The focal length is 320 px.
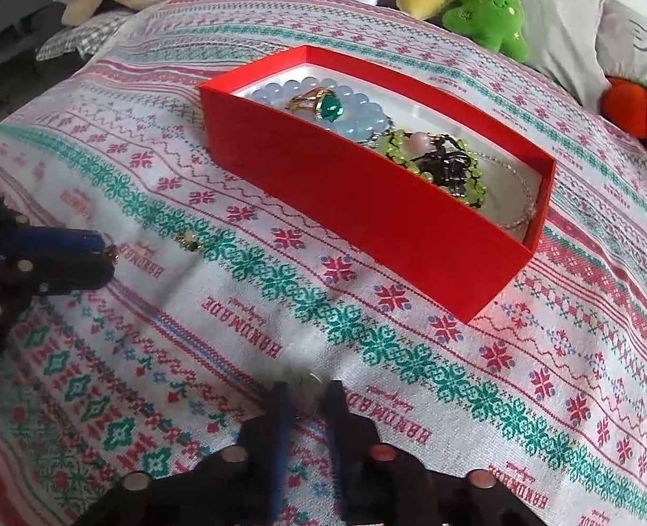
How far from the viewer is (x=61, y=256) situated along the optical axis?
0.342ft

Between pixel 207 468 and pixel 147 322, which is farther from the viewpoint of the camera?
pixel 147 322

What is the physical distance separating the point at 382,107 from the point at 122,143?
0.563 ft

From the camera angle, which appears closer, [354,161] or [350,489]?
[350,489]

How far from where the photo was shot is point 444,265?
0.421 feet

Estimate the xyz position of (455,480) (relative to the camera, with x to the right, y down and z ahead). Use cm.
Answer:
(3.6, 5.5, 6.5)

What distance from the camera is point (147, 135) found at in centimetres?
18.9

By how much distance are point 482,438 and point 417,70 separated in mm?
337

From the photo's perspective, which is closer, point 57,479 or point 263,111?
point 57,479

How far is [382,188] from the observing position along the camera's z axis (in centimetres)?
12.4

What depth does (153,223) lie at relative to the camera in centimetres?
15.7

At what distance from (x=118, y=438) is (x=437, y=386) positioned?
0.417ft

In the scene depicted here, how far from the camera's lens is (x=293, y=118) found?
0.129 meters

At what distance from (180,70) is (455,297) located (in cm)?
31.1

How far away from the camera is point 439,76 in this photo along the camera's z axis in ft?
0.932

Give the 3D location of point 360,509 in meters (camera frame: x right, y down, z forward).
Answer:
(0.010, 0.057, 0.060)

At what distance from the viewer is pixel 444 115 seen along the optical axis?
0.558 feet
